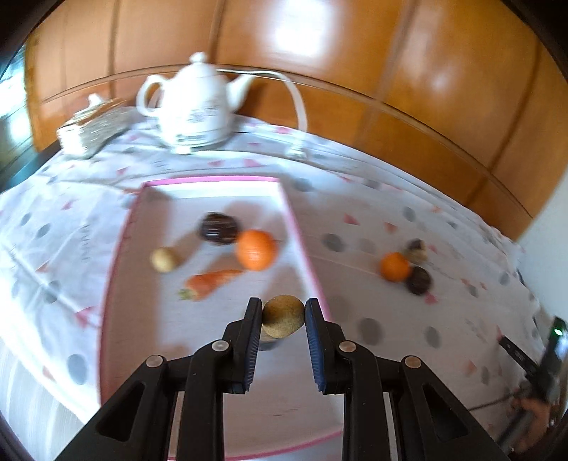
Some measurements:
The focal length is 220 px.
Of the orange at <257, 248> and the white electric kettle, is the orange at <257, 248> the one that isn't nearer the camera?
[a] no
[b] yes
[a]
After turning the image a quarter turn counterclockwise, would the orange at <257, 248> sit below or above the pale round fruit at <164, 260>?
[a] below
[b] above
[b]
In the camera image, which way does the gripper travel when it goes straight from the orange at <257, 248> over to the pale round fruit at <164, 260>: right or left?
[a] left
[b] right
[a]
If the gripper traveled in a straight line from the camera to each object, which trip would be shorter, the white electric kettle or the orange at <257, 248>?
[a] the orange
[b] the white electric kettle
[a]
